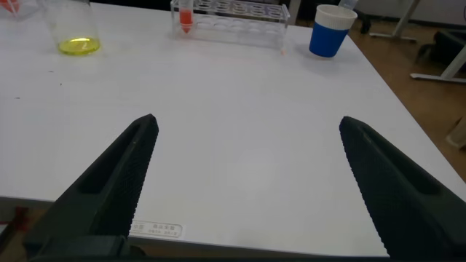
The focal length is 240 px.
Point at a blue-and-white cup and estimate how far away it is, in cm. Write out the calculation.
Pixel: (336, 17)
Edges: (313, 28), (346, 34)
Size in pixels = √((346 - 313)² + (34 - 28)²) = 34 px
Actual size ≈ 6.3 cm
Distance from the camera = focal length × actual size / size in pixels = 240 × 6.3 / 34 = 44.5 cm
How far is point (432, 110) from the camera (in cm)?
169.3
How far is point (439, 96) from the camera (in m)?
1.846
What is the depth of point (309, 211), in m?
0.243
